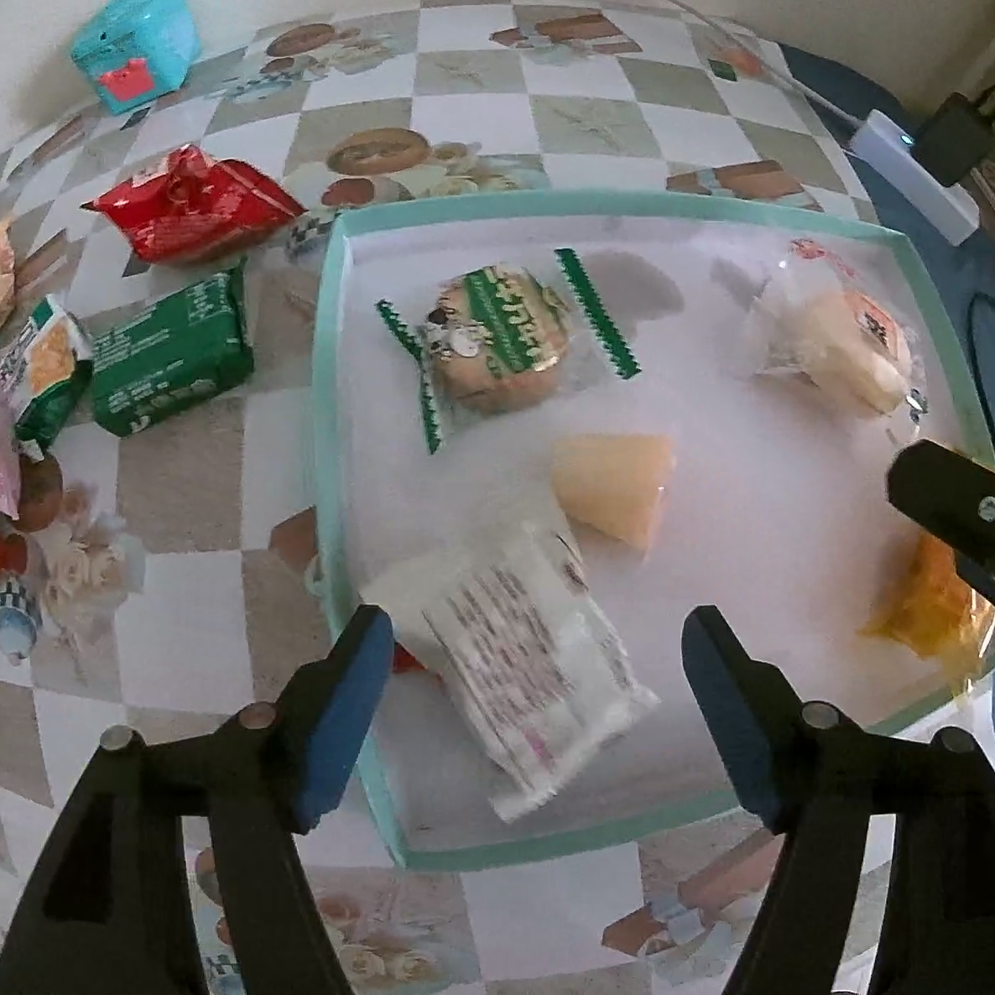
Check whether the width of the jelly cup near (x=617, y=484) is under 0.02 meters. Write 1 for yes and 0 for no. 0
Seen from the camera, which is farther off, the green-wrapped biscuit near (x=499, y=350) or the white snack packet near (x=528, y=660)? the green-wrapped biscuit
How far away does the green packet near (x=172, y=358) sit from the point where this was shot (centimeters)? approx. 15.7 centimeters
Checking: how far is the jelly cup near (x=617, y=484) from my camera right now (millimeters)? approx. 159 millimeters
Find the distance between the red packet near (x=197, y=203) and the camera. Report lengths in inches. approx. 5.8 inches
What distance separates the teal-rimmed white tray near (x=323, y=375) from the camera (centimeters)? approx. 15.9 centimeters
